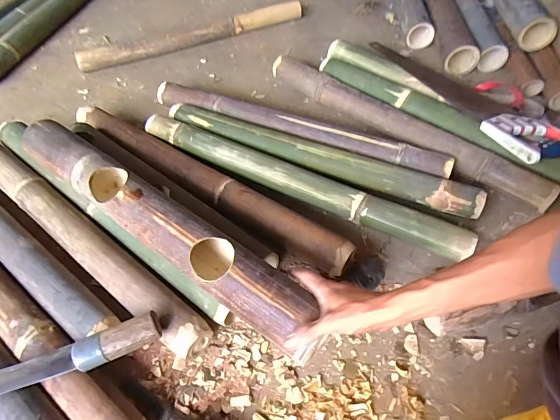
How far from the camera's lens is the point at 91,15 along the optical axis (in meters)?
1.134

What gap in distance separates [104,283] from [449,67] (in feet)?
2.836

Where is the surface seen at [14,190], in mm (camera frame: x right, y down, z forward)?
(-468, -35, 678)

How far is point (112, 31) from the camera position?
3.643 feet

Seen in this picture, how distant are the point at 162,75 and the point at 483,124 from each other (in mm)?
743

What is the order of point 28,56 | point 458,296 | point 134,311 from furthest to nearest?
point 28,56 → point 134,311 → point 458,296

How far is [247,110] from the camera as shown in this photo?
806 mm

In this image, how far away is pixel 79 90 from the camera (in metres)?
0.939

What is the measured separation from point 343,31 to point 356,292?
851 mm

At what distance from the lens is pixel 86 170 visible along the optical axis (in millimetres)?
589

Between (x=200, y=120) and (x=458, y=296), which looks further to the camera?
(x=200, y=120)

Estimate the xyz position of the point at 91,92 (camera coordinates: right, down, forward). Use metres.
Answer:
(-0.458, -0.285, 0.935)

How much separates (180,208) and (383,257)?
344 mm

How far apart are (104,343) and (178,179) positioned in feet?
1.028

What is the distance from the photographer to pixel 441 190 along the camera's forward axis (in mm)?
667

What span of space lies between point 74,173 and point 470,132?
703 mm

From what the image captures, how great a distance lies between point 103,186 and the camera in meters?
0.649

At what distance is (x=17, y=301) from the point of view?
21.77 inches

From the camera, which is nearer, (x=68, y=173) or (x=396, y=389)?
(x=396, y=389)

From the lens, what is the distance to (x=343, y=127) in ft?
2.483

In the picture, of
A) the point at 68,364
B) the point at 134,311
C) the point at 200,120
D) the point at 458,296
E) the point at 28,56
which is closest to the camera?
the point at 458,296

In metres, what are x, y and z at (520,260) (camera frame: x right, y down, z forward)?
(0.218, 0.045, 0.348)
